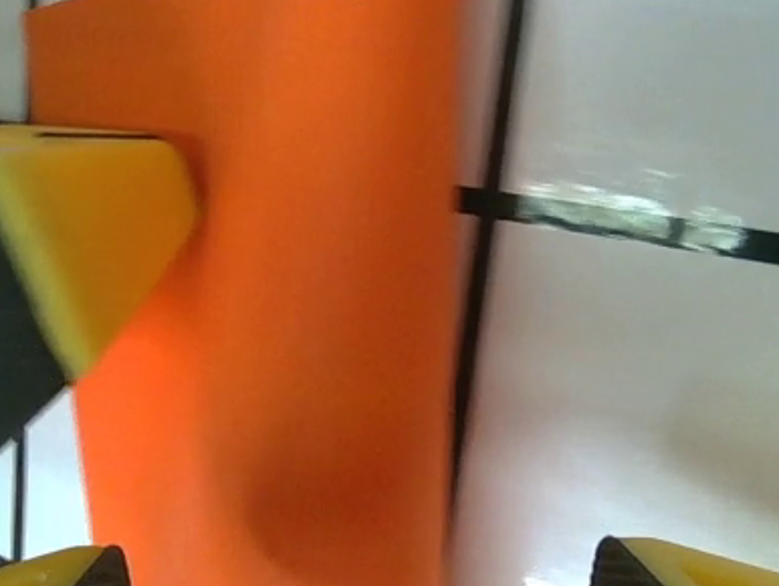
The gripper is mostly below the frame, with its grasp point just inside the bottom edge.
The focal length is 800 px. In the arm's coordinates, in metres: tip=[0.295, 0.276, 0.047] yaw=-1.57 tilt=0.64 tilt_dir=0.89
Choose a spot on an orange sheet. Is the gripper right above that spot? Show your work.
Orange sheet: at (265, 417)
Where the gripper would land: (426, 530)
Offset right in the picture ≈ -0.019 m
Offset up in the picture ≈ 0.016 m
Picture right, in the arm's axes = (cos(yaw), sin(yaw)) = (cos(-1.57), sin(-1.57)) = (0.001, -1.000)
Picture up, in the arm's axes = (-sin(yaw), cos(yaw)) = (1.000, 0.001)
Move = offset right × picture right + offset up × picture up = -0.019 × (0.001, -1.000) + 0.016 × (1.000, 0.001) = (0.016, 0.019) m
New position = tip + move = (0.295, 0.276) + (0.016, 0.019) = (0.311, 0.295) m
Length of the move = √(0.016² + 0.019²) = 0.025 m
Lined up (within 0.02 m)? 0.025 ≥ 0.02, so no
